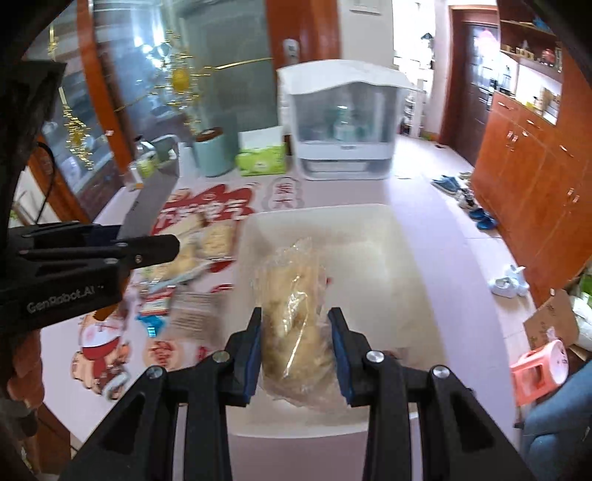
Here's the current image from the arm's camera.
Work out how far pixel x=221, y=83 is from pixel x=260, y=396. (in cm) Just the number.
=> 76.5
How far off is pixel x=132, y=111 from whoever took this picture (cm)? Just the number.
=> 51.4
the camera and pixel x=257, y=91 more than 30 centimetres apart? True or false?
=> True.
